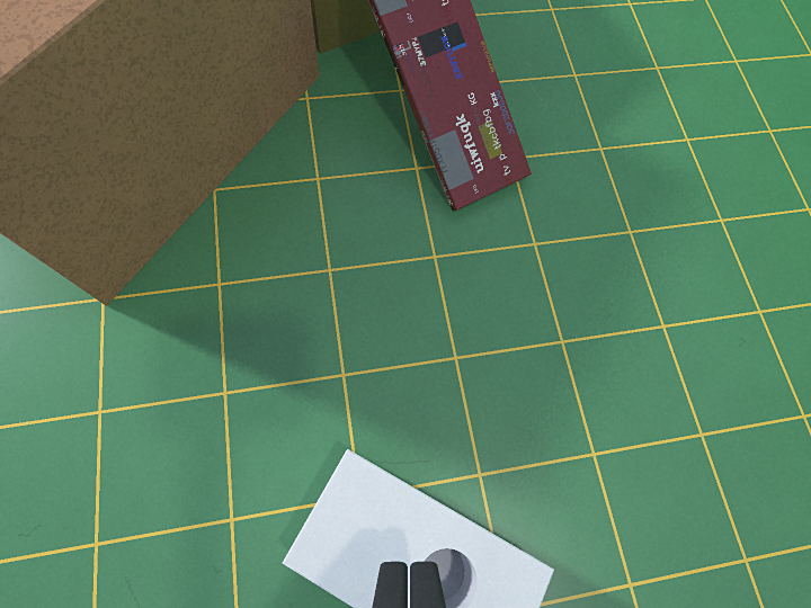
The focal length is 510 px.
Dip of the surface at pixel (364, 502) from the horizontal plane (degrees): 0
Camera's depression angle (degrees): 70
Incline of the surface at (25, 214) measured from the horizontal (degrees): 90
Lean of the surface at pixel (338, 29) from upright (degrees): 0
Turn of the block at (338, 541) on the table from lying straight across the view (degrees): 29
